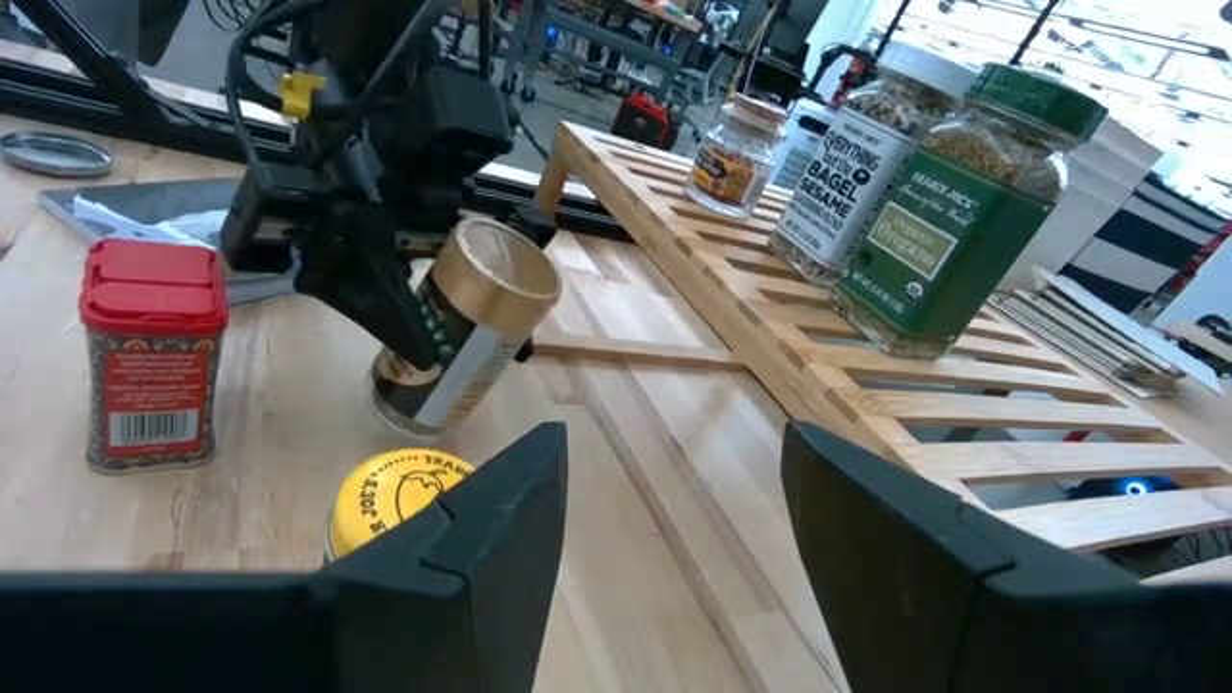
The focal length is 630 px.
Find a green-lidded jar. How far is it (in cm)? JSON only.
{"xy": [976, 189], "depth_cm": 22.0}
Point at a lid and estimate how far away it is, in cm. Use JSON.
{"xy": [391, 487], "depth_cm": 17.7}
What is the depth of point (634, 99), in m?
4.623
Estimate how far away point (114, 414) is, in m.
0.251
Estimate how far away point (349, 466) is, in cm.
31.9
